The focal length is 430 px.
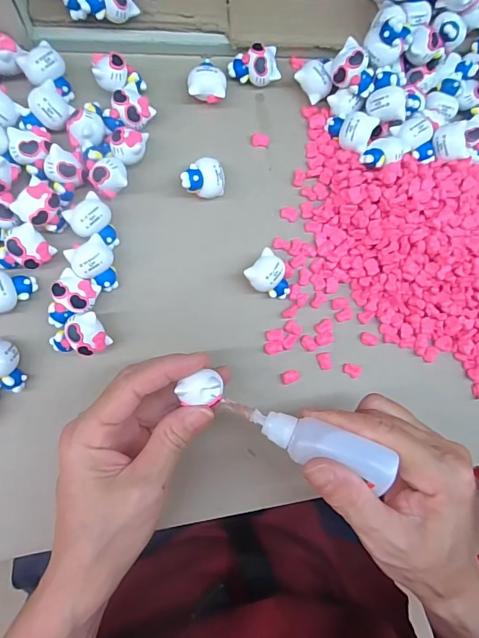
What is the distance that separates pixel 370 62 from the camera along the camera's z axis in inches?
11.49

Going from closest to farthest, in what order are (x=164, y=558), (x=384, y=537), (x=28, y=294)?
(x=384, y=537) < (x=28, y=294) < (x=164, y=558)

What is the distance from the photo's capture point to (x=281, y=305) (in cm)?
29.8

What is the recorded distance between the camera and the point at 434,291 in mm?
300

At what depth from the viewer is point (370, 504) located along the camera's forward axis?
204 mm

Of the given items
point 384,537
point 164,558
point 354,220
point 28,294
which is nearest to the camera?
point 384,537

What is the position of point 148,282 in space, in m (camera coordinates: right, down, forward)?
(-0.062, -0.025, 0.290)

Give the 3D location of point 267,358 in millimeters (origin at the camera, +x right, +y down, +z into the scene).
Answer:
(19, 27, 293)

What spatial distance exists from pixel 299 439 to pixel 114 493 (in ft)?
0.32

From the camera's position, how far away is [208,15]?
0.30m

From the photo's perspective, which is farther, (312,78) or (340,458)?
(312,78)

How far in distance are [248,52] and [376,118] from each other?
0.10 m

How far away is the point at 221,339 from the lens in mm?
294

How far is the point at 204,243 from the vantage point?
0.30 m

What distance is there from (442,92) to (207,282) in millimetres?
225

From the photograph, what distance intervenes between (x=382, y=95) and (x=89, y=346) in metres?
0.26

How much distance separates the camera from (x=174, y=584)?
362 millimetres

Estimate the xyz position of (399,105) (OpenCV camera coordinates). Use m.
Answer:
(0.107, -0.143, 0.286)

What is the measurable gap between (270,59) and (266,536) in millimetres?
388

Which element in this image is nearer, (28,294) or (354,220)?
(28,294)

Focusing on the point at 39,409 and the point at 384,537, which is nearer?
the point at 384,537

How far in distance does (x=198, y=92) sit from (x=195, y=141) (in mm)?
31

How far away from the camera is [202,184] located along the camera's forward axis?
11.11 inches
